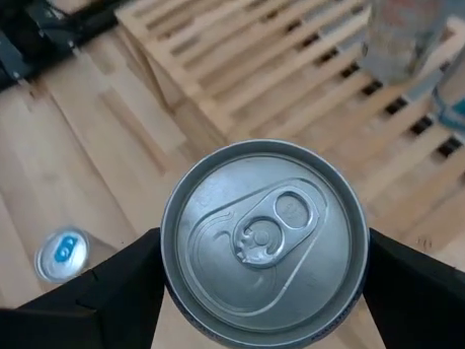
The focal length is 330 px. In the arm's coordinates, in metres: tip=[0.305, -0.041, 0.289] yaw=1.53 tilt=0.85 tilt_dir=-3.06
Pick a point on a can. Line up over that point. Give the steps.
Can: at (264, 232)
Where the gripper would land: (265, 240)
Gap right in the image ~ 0.001 m
Gap up in the image ~ -0.004 m
Image right, in the arm's axes = (cos(yaw), sin(yaw)) = (cos(1.53), sin(1.53)) = (0.041, 0.999)
Image up, in the arm's axes = (-sin(yaw), cos(yaw)) = (-0.999, 0.041)
Move = gap right * image right + gap up * image up = 0.001 * (0.041, 0.999) + (-0.004) * (-0.999, 0.041) = (0.004, 0.001) m
Target = tip + move = (0.305, -0.041) + (0.004, 0.001) = (0.309, -0.040) m
Distance to move = sqrt(0.004**2 + 0.001**2) = 0.004 m
Lined up before the move (within 0.02 m)? 0.004 < 0.02, so yes
